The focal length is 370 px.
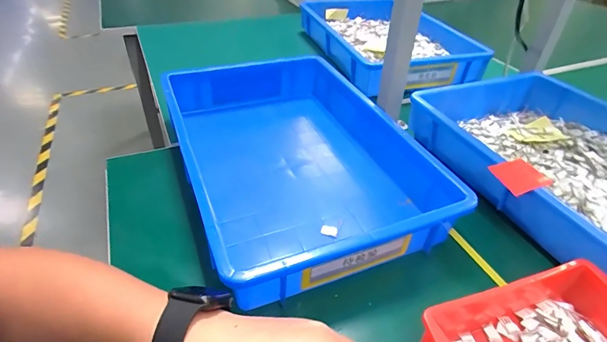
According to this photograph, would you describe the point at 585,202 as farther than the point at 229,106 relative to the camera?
No

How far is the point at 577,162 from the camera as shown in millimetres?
530

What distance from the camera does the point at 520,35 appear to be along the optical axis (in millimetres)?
667

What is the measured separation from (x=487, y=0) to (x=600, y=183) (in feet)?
3.33

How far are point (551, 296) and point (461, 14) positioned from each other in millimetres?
1139

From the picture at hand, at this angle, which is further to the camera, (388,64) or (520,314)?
(388,64)

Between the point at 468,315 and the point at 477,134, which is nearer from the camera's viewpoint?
the point at 468,315

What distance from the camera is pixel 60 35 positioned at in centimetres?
189.1

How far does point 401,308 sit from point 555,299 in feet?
0.53

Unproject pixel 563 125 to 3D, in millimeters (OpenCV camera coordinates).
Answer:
(416, -72, 594)

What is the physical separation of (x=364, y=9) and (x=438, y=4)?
1.431ft

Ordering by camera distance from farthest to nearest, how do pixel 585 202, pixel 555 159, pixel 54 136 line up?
pixel 54 136, pixel 555 159, pixel 585 202

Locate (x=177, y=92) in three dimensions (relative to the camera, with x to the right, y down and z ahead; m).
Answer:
(-0.203, -0.126, 0.597)

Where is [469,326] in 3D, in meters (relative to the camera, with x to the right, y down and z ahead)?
(0.160, 0.149, 0.356)

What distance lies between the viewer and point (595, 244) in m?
0.37

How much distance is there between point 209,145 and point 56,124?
4.424ft

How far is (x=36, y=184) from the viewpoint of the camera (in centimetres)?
134.1

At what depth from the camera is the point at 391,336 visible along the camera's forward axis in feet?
1.19

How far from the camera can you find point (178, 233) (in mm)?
438

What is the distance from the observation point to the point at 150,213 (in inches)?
17.99

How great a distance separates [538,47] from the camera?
0.65m

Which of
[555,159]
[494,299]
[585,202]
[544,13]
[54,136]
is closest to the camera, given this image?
[494,299]

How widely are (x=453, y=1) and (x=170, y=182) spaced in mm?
1200
